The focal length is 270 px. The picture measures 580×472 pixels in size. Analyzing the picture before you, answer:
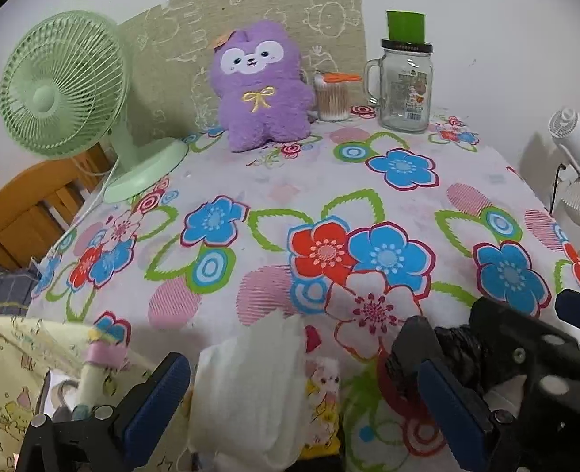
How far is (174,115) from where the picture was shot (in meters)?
0.467

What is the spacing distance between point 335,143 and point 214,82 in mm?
207

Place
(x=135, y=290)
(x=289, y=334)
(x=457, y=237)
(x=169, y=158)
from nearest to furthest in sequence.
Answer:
1. (x=289, y=334)
2. (x=457, y=237)
3. (x=135, y=290)
4. (x=169, y=158)

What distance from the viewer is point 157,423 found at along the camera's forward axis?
0.068 meters

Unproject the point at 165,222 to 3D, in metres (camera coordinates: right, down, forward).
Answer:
(-0.145, -0.020, 0.295)

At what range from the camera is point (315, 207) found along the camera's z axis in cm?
26.2

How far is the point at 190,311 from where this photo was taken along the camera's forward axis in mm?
202

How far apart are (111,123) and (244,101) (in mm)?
184

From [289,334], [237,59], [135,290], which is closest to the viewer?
[289,334]

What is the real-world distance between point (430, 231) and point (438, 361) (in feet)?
0.517

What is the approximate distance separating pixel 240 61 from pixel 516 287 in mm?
421

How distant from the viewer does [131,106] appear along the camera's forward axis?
0.433 meters

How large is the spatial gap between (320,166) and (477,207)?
182 millimetres

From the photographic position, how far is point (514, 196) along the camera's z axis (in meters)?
0.237

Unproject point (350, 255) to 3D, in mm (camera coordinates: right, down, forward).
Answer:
(48, 15, 213)

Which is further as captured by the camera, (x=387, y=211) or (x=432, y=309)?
(x=387, y=211)

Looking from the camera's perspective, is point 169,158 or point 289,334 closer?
point 289,334

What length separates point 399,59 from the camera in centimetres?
29.0

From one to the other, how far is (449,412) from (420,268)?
0.465 feet

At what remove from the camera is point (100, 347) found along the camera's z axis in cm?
8.4

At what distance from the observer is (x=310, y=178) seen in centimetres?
30.1

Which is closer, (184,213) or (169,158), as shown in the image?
(184,213)

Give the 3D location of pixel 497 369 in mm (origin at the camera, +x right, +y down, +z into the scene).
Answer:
(119, 71, 107)
